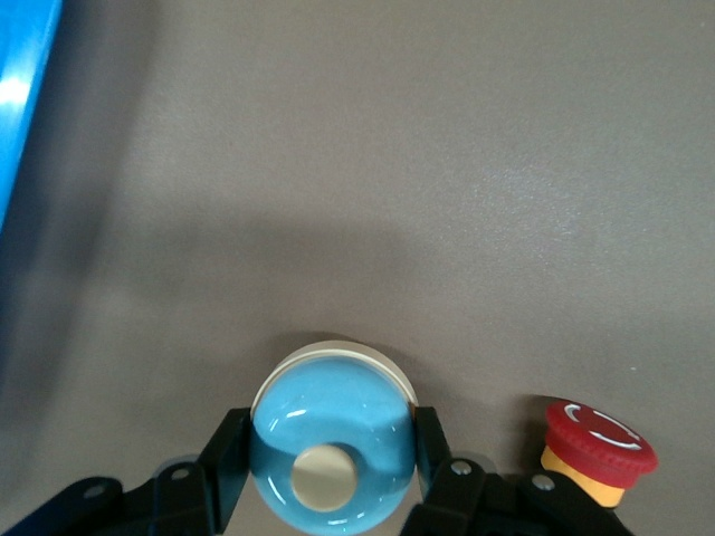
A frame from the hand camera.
Query: Tell me how far into the scene the red button near (597, 443) sits, measured from the camera. In centimeters, please. Just the number.
Result: 15.0
Query: ok so the spot at (524, 35) and the blue bell near (333, 443), which one is further away from the camera in this shot
Result: spot at (524, 35)
Query: So how far away from us is the spot at (565, 166) in this picture, in centimeters? Just the number.
Result: 17.1
Query: Does the spot at (302, 300) lie beyond 30 centimeters of the camera?
Result: No.
Query: closer one? the spot at (683, 83) / the spot at (370, 423)
Result: spot at (370, 423)
